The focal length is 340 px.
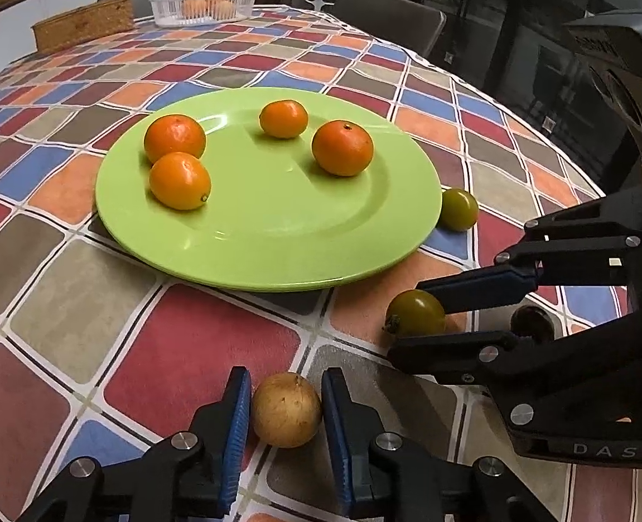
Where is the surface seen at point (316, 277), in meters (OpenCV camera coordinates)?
(-0.002, 0.007, 0.145)

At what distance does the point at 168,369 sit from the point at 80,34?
86.5cm

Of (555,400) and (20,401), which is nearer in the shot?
(555,400)

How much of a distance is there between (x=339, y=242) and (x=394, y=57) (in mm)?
507

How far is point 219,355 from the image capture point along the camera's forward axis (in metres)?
0.135

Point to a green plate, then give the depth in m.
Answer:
(266, 245), 0.165 m

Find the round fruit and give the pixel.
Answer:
[288, 408]

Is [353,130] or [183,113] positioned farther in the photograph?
[183,113]

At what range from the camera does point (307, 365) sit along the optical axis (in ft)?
0.456

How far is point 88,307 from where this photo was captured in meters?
0.138

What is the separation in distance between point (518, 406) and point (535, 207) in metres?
0.243

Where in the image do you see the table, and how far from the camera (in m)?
(10, 268), 0.143 m

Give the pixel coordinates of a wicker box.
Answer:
(83, 24)

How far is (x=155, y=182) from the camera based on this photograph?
0.166m

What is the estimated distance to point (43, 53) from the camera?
49.9cm

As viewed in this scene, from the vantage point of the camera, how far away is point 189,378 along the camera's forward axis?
12.6 cm

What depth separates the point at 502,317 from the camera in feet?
0.565

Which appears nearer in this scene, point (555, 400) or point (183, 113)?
point (555, 400)

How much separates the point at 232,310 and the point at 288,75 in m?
0.325

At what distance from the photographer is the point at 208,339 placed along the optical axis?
0.140 meters

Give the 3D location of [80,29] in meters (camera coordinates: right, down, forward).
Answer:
(-0.538, -0.568, 0.518)
